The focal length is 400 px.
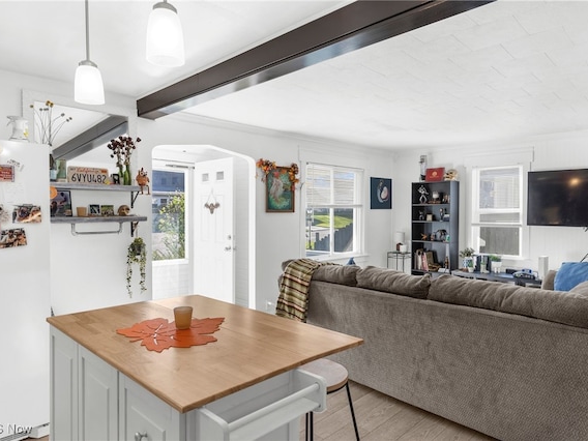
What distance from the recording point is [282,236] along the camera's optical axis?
5167 millimetres

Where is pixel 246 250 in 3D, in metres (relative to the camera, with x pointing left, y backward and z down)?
(0.58, -5.03, 0.37)

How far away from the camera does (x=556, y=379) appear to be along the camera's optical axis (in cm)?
201

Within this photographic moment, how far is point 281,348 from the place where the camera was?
1539 mm

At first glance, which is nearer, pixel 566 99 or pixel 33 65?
pixel 33 65

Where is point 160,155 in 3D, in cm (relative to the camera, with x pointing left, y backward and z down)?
(176, -540, -86)

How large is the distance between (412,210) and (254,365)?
541 centimetres

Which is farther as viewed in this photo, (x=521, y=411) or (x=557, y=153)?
(x=557, y=153)

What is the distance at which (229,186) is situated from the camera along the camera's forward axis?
4.88 meters

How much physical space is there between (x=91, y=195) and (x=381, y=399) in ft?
9.26

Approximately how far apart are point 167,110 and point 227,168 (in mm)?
1530

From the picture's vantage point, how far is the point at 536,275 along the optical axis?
4.96 m

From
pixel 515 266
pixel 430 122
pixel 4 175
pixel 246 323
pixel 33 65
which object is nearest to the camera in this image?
pixel 246 323

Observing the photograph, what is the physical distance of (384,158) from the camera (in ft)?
22.1

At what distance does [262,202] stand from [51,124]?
7.72 ft

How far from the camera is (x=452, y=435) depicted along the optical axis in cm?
239

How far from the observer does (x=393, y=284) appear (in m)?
2.71

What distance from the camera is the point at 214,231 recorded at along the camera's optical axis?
5152 mm

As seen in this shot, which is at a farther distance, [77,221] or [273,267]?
[273,267]

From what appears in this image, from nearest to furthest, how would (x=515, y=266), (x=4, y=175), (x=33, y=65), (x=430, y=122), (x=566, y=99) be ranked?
(x=4, y=175), (x=33, y=65), (x=566, y=99), (x=430, y=122), (x=515, y=266)

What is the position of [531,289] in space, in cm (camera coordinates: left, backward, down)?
(-133, -221, 38)

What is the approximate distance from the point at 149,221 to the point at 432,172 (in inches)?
165

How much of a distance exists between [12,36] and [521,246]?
586 centimetres
